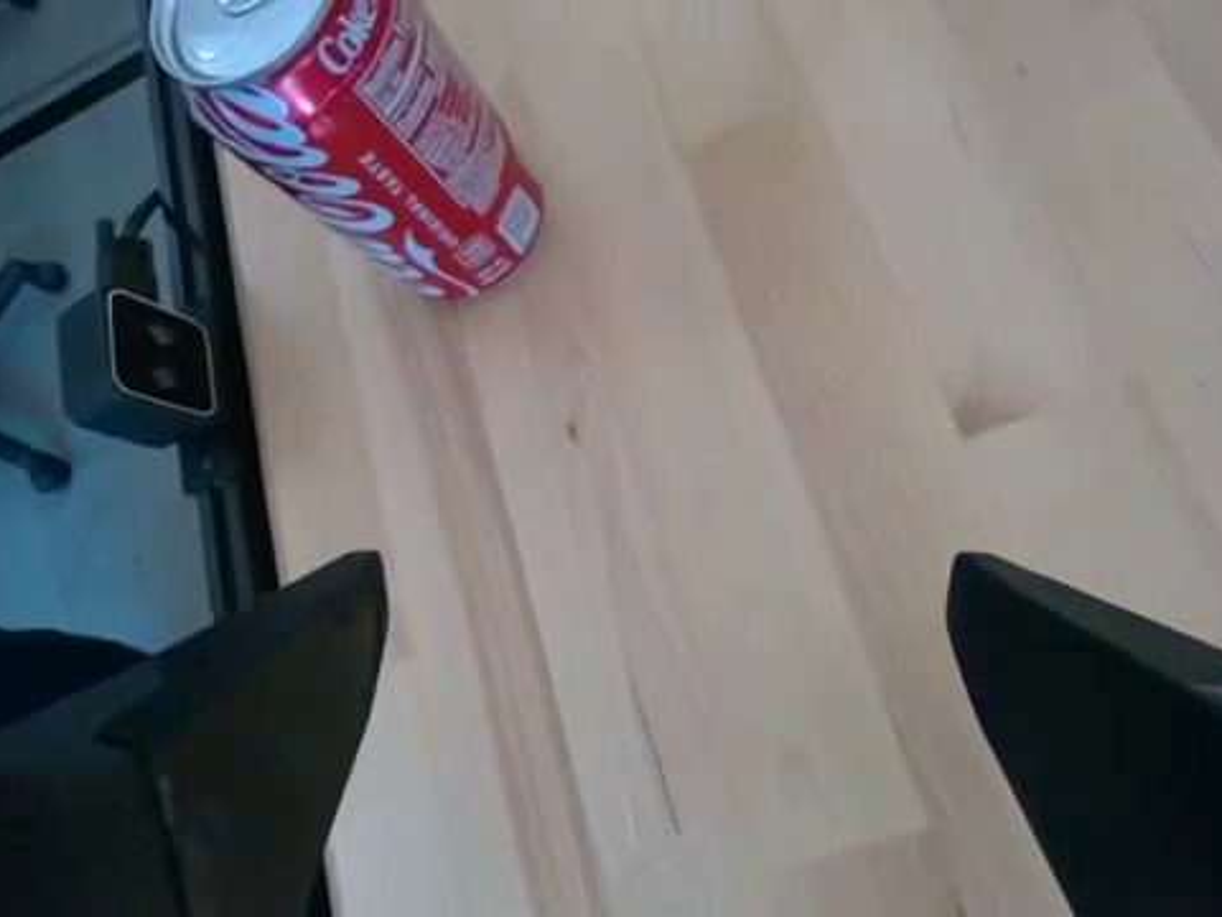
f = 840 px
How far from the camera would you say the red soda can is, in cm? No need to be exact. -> 21 cm.
